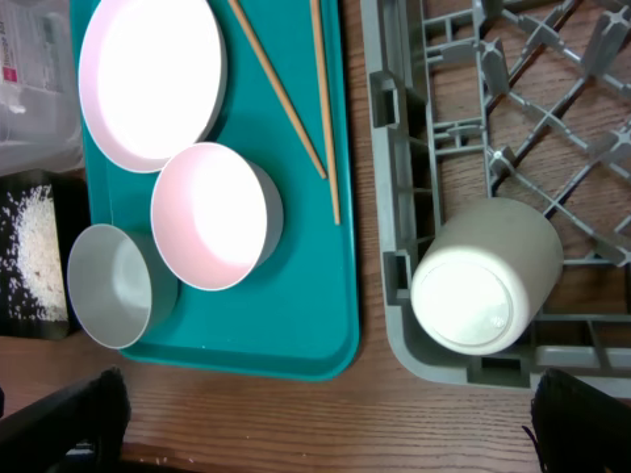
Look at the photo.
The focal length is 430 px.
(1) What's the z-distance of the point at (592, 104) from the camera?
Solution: About 26.0 centimetres.
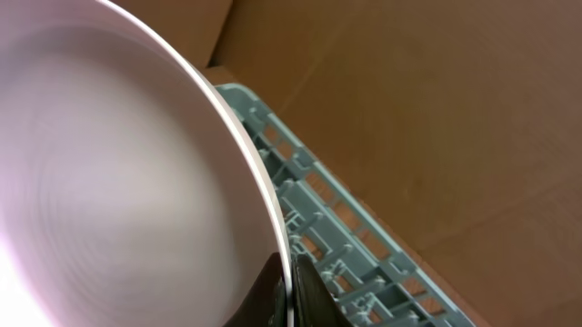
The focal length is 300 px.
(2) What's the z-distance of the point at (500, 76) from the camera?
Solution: About 38.8 centimetres.
